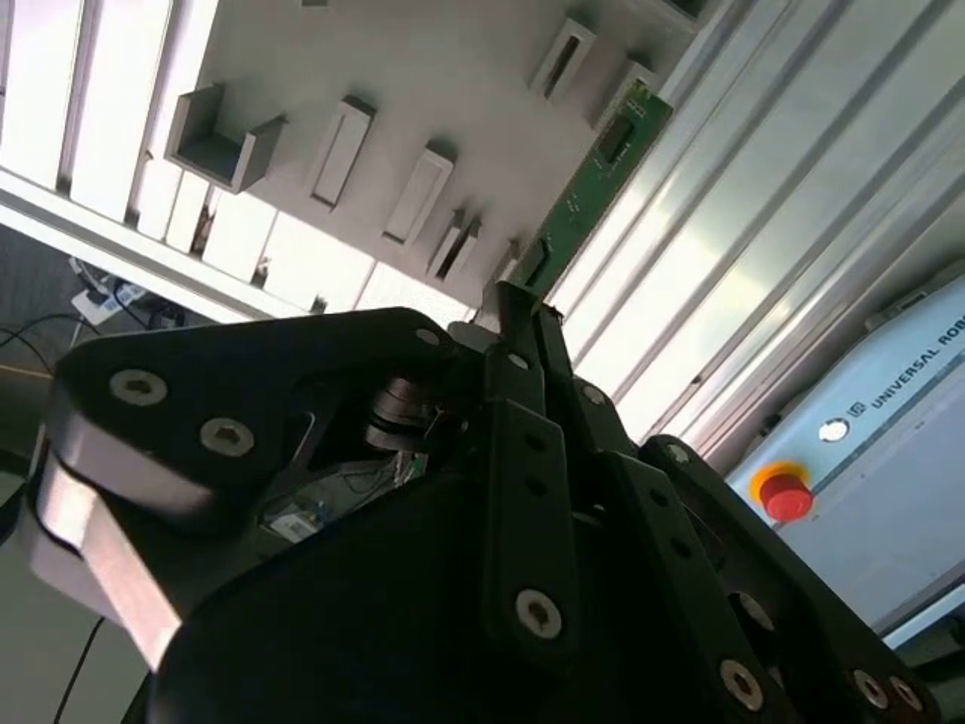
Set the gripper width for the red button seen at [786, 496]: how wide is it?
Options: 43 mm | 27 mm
27 mm
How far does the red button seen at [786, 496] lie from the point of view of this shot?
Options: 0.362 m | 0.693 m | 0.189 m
0.362 m
